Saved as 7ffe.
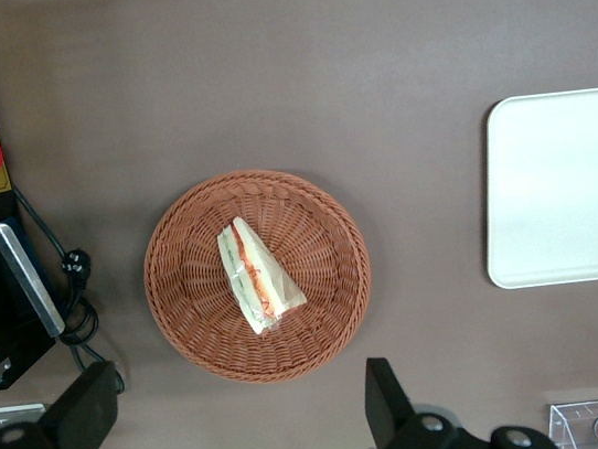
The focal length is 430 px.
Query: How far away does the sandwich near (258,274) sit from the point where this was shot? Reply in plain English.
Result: 511mm.
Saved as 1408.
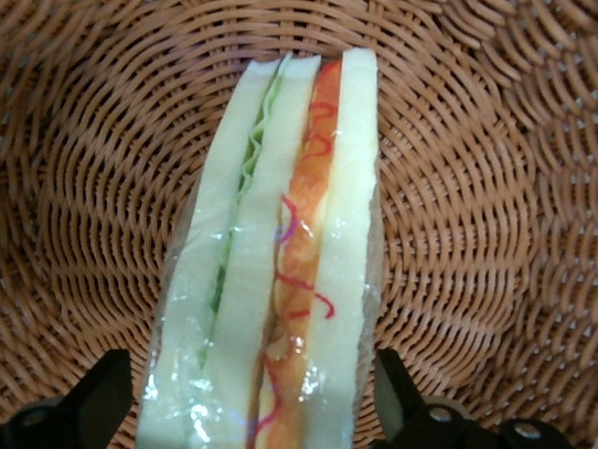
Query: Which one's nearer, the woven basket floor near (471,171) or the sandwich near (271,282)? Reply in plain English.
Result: The nearer one is the sandwich.
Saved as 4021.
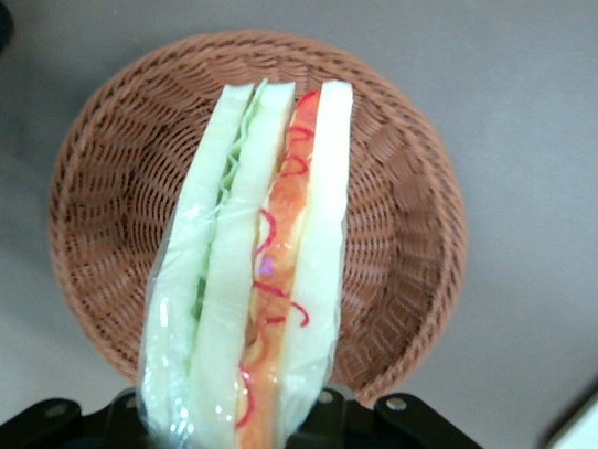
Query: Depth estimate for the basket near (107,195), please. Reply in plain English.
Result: 323mm, roughly.
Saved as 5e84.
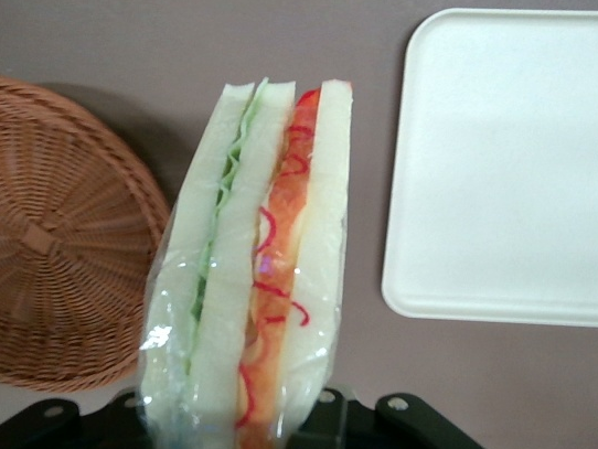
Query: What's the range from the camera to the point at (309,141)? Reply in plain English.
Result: 139mm.
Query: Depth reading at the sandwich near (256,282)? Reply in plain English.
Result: 111mm, roughly.
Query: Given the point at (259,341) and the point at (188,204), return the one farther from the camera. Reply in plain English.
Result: The point at (188,204) is farther.
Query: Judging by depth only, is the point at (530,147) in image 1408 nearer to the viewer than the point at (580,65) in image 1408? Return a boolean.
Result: False
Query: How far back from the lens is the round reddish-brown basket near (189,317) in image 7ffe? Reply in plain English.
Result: Approximately 599mm.
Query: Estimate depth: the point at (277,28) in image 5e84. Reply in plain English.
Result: About 338mm from the camera.
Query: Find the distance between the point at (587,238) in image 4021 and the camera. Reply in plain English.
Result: The camera is 336mm from the point at (587,238) in image 4021.
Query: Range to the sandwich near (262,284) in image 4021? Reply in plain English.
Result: Depth: 110mm.
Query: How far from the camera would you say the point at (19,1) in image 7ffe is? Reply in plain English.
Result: I'd say 523mm.
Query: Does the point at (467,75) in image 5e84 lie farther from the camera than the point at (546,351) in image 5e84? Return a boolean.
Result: False
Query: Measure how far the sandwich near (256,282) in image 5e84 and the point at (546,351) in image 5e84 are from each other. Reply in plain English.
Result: approx 424mm
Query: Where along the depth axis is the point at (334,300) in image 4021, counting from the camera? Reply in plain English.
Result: 111mm, roughly.
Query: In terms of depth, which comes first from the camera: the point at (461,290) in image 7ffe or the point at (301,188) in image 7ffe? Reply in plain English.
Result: The point at (301,188) in image 7ffe is the nearer one.
